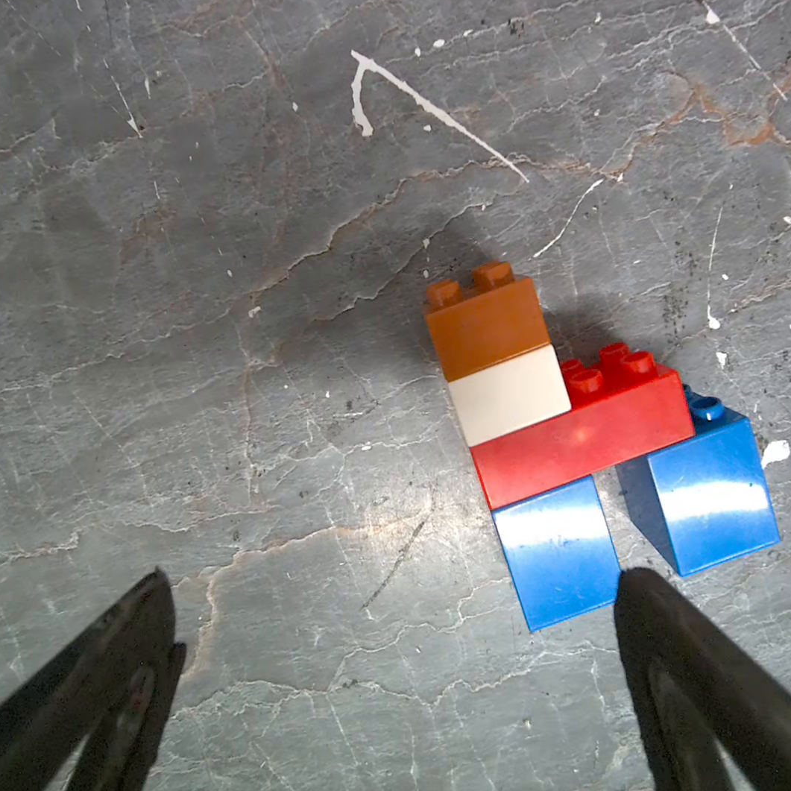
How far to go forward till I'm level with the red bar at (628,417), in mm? 55 mm
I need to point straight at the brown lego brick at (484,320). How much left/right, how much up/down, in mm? 23 mm right and 27 mm up
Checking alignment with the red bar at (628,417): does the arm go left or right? right
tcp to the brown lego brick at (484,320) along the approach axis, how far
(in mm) 63 mm
